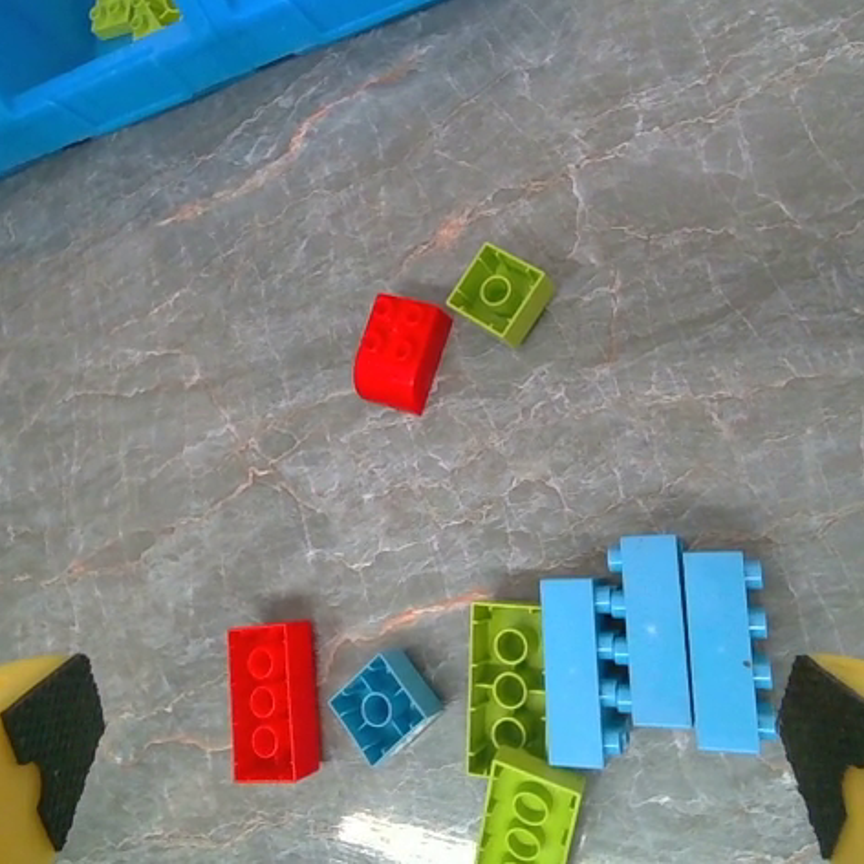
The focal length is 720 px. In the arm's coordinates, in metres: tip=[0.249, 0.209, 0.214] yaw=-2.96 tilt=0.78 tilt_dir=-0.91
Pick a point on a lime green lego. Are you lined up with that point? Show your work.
Lime green lego: at (504, 291)
Spot straight below the gripper: (643, 621)
Error right in the picture ~ -0.052 m
Error up in the picture ~ 0.137 m
Picture right, in the arm's axes = (cos(yaw), sin(yaw)) = (cos(-2.96), sin(-2.96)) = (-0.984, -0.181)
Picture up, in the arm's axes = (-sin(yaw), cos(yaw)) = (0.181, -0.984)
Move = error right * picture right + error up * picture up = -0.052 * (-0.984, -0.181) + 0.137 * (0.181, -0.984) = (0.076, -0.125) m
Goal = tip + move = (0.249, 0.209) + (0.076, -0.125) = (0.325, 0.084) m
Length of the move = sqrt(0.076**2 + (-0.125)**2) = 0.146 m
Lined up (within 0.02 m)? 0.146 >= 0.02, so no
